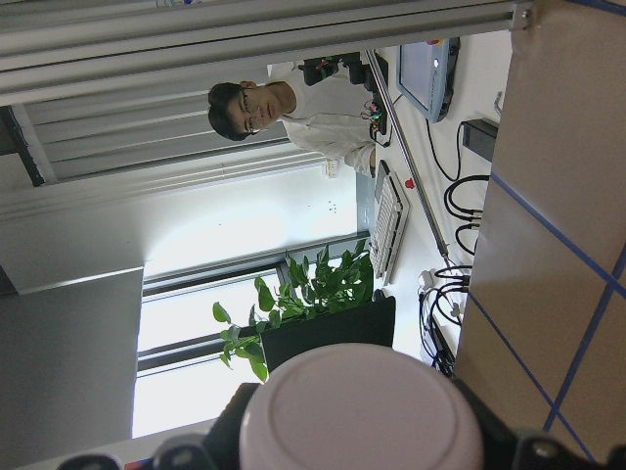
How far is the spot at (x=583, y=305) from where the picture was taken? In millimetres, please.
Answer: It's roughly 528 millimetres from the lens.
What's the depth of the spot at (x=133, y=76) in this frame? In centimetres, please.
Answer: The spot at (x=133, y=76) sits about 43.6 centimetres away.
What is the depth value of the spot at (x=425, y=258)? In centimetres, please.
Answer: The spot at (x=425, y=258) sits about 115.9 centimetres away.
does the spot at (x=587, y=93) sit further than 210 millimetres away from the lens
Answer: Yes
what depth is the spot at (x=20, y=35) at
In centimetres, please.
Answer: The camera is 40.1 centimetres from the spot at (x=20, y=35).
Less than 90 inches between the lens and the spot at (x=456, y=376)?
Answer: Yes
